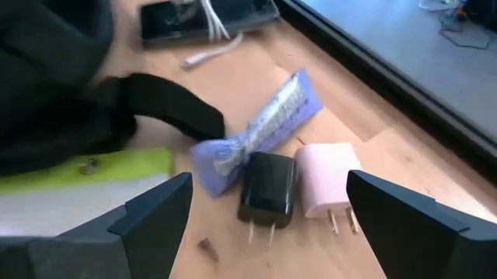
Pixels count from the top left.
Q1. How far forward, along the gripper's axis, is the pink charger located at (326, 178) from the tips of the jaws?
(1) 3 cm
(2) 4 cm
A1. 2

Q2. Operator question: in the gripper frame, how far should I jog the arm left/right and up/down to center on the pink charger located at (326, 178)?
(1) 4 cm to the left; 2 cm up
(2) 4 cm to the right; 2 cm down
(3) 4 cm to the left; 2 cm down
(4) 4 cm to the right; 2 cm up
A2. 2

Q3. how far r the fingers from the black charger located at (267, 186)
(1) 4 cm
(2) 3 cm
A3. 1

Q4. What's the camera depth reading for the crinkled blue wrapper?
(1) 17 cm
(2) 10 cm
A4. 1

